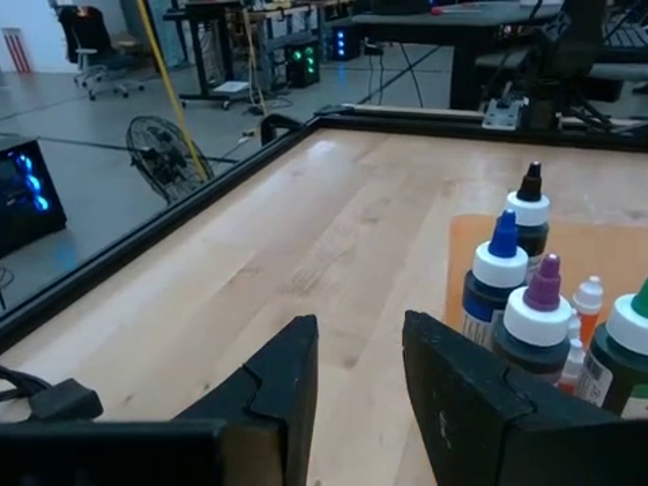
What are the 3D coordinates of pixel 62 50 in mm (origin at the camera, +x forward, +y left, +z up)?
(5367, 3260, 2397)

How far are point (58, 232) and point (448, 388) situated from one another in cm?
262.3

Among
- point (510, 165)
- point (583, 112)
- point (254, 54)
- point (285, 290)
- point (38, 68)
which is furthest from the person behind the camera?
point (38, 68)

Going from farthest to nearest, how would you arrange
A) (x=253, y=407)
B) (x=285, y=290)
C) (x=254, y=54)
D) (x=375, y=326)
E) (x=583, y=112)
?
(x=254, y=54) → (x=583, y=112) → (x=285, y=290) → (x=375, y=326) → (x=253, y=407)

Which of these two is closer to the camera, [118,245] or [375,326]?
[375,326]

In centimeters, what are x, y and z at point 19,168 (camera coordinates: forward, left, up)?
(212.7, 151.1, 37.1)

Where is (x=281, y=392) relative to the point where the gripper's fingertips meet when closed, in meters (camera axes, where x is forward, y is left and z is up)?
(-0.044, 0.015, -0.002)

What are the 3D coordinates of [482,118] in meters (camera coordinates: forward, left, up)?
(0.754, -0.271, 0.214)

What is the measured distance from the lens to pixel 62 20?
506.6 cm

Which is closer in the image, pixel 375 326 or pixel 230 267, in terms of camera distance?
pixel 375 326

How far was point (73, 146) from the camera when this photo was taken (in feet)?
11.652

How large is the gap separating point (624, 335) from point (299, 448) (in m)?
0.187

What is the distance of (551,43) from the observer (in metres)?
0.601

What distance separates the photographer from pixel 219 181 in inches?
22.26

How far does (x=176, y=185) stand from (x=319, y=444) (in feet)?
6.842

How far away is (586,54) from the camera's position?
1.977 feet

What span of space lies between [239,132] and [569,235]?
3.554 m

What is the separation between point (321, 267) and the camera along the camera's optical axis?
410 mm

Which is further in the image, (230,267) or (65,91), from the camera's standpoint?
(65,91)

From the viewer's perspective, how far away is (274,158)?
0.672 metres

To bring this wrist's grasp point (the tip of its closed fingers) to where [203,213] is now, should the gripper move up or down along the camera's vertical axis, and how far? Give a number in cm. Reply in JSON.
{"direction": "up", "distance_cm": 5.5}

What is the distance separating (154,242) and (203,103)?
4.595m

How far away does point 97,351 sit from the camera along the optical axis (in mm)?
324

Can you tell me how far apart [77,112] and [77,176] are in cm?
201.2

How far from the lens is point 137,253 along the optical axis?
442 millimetres

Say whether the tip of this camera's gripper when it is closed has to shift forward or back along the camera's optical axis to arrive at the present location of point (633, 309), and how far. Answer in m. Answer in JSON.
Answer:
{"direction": "forward", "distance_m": 0.088}

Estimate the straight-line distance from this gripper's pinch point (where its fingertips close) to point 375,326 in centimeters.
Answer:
23.4
